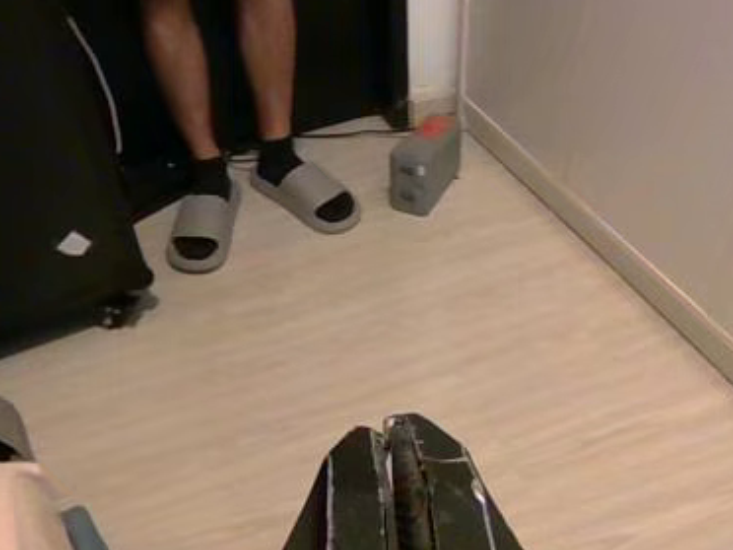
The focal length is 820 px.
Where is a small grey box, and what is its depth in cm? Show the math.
Location: (422, 160)
Edge pixels: (425, 123), (425, 215)
Apparent size = 215 - 123 = 92 px
Actual size ≈ 16.6 cm
Distance = focal length · actual size / apparent size = 820 · 16.6 / 92 = 148.0 cm
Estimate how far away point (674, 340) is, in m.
1.242
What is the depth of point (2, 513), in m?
0.647
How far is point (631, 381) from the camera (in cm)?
119.5
